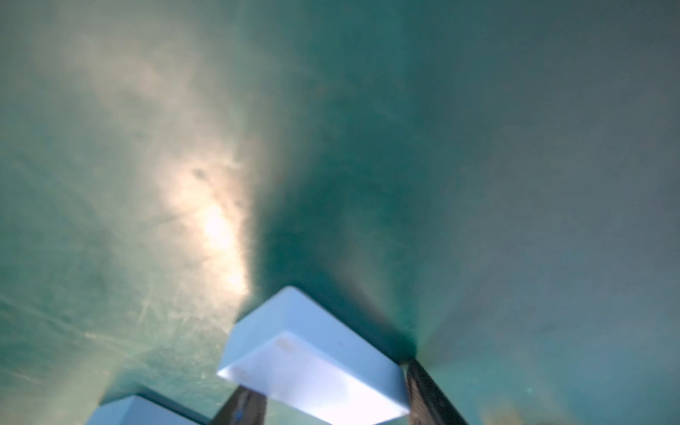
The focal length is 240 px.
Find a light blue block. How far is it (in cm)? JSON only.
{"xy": [294, 355], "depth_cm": 6.1}
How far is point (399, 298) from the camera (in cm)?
6.9
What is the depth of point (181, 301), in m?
0.07
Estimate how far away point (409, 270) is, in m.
0.06
